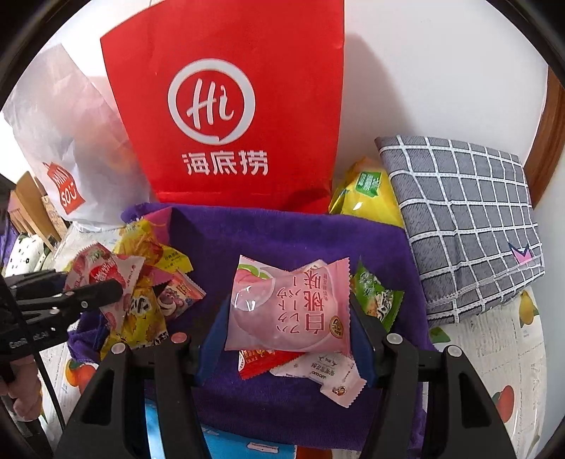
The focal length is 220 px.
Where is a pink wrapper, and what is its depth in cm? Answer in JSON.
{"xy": [289, 311], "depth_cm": 10.1}
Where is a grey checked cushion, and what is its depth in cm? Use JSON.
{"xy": [463, 196], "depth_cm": 21.2}
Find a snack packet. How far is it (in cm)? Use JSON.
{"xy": [366, 193], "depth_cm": 23.2}
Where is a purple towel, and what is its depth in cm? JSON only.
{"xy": [265, 407], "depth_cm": 13.9}
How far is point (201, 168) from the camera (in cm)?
21.1
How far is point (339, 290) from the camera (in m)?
0.11
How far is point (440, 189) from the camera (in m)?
0.21
